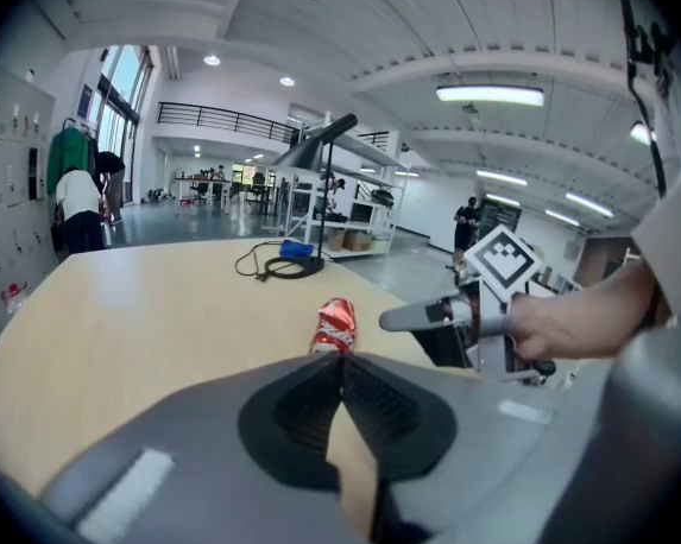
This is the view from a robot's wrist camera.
How far off is the spot at pixel column 263, row 279 from the spot at pixel column 474, row 285?
a: 46.7cm
b: 9.7cm
c: 21.3cm
d: 102.4cm
Answer: a: 46.7cm
Is the separation between the spot at pixel column 408, row 215 and the camera under 1000cm?
a: No
b: Yes
Answer: b: Yes
Compare the spot at pixel column 478, row 296 with the spot at pixel column 464, row 120: which one is closer to the camera?
a: the spot at pixel column 464, row 120
b: the spot at pixel column 478, row 296
Answer: b: the spot at pixel column 478, row 296
Checking: how far is the spot at pixel column 423, row 283 from my camera right now?
a: 415.2cm
b: 279.4cm
Answer: b: 279.4cm
The spot at pixel column 474, row 285 nearer to the lens than the spot at pixel column 264, row 290?
a: Yes
b: No
Answer: a: Yes
